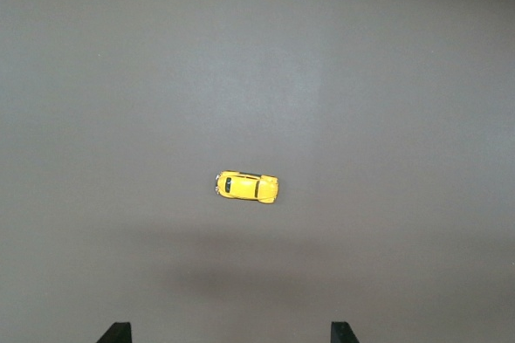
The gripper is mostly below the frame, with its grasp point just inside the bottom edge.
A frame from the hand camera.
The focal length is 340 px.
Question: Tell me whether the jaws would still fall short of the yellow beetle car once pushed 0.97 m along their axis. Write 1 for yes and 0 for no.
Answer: 0

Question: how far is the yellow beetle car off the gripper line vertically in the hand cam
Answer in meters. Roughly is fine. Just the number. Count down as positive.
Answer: -0.05

